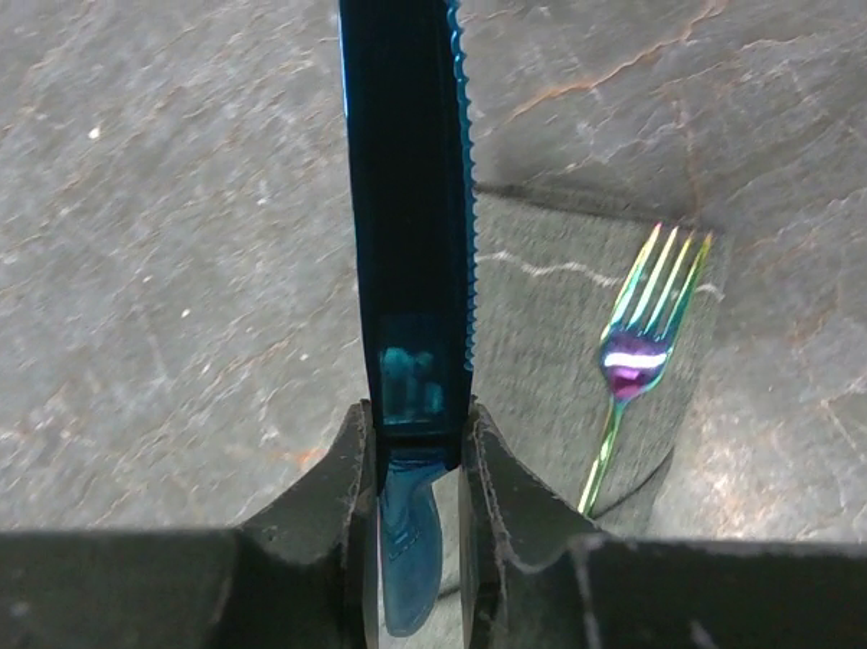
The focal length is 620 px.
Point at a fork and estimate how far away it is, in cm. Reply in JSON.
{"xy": [640, 334], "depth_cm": 23.1}
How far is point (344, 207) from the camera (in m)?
0.262
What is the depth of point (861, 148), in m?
0.210
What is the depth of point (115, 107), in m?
0.288
